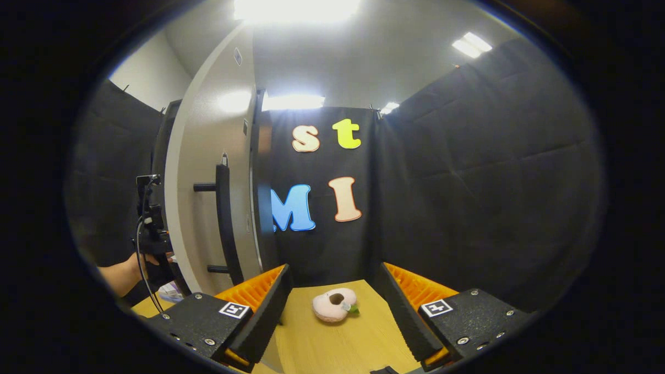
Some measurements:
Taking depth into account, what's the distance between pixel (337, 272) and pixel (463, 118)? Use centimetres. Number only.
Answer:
120.9
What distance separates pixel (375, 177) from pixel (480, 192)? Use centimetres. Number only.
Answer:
71.2
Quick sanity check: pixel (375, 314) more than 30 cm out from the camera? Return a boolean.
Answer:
True
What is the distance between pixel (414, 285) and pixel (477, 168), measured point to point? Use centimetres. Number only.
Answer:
75.6
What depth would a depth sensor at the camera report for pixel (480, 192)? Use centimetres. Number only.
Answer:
54.4
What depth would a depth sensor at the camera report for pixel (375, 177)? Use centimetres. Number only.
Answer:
117.0
